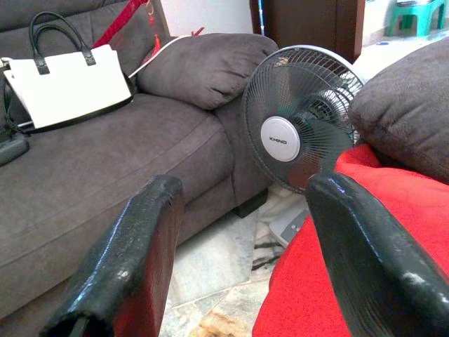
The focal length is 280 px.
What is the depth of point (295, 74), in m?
0.574
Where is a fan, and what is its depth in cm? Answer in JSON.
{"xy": [298, 95], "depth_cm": 59.4}
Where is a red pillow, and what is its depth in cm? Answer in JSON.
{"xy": [424, 208], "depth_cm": 27.9}
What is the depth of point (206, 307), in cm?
74.2
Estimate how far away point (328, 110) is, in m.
0.562
